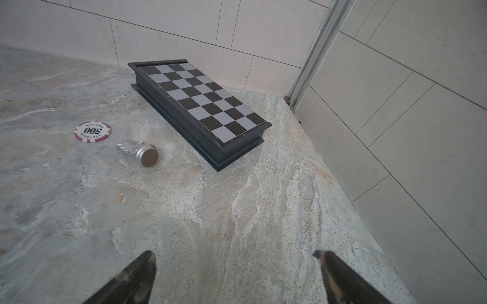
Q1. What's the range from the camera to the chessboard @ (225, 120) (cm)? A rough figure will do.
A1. Estimated at 28 cm.

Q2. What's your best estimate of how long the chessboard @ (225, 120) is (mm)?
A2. I'd say 249 mm.

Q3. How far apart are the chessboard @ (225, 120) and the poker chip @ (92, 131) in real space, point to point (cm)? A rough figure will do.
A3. My estimate is 19 cm.

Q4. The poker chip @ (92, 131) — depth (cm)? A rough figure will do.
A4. About 24 cm from the camera.

